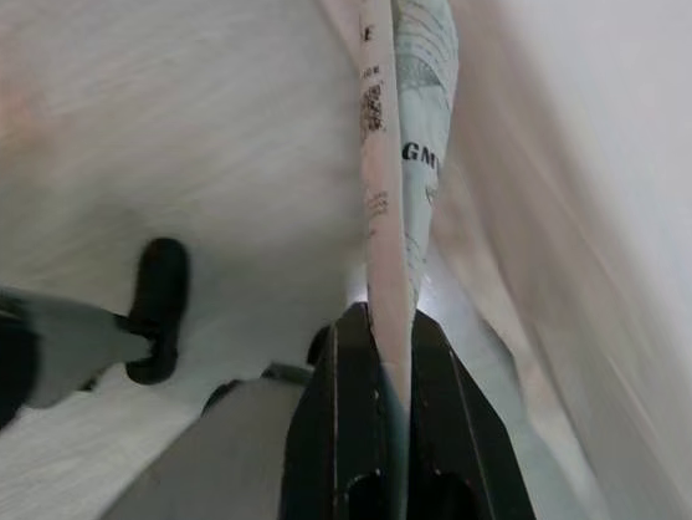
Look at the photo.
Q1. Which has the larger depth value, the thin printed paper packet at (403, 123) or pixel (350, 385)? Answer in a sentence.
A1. Ranking the thin printed paper packet at (403, 123) and pixel (350, 385) by depth, the farther comes out as the thin printed paper packet at (403, 123).

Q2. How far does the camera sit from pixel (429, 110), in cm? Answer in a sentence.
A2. In camera coordinates, pixel (429, 110) has a depth of 10.6 centimeters.

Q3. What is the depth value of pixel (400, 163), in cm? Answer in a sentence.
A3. The distance from the camera to pixel (400, 163) is 9.5 centimeters.

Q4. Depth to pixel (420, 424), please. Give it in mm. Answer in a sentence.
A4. Relative to the camera, pixel (420, 424) sits at a depth of 69 millimeters.

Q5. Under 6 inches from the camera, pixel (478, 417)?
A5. yes

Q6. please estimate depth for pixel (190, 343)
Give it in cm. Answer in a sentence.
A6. Relative to the camera, pixel (190, 343) sits at a depth of 67.2 centimeters.

